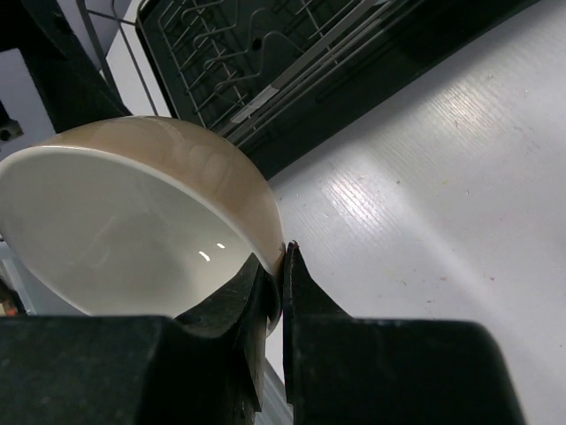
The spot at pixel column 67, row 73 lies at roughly 0.172 m from the camera.
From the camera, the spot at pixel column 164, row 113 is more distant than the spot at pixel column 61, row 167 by 0.389 m.
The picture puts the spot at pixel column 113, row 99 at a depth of 0.178 m.
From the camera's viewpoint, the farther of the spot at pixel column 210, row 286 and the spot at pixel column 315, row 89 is the spot at pixel column 315, row 89.
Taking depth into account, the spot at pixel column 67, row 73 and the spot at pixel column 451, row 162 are 0.306 m apart.
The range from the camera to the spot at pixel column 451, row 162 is 0.326 m.
